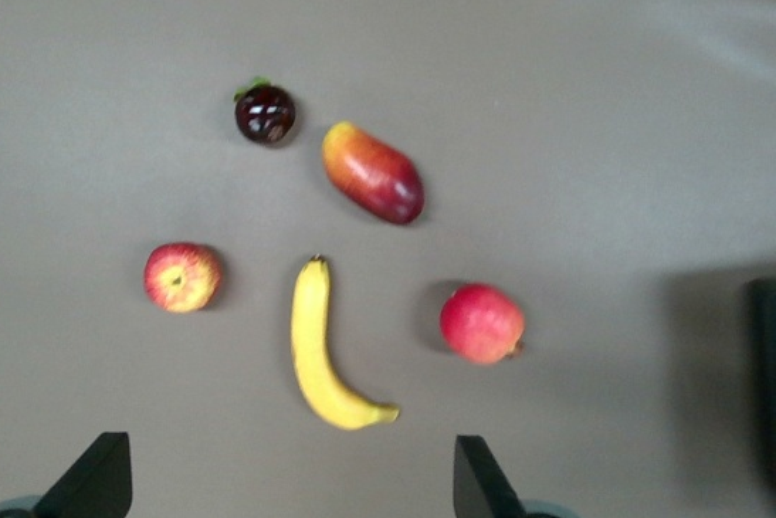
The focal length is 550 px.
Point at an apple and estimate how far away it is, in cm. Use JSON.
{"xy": [182, 277], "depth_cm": 53.5}
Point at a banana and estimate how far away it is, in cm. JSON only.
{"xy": [329, 398], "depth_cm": 56.5}
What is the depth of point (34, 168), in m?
0.601
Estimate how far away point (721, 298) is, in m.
0.565
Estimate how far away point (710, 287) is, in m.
0.565
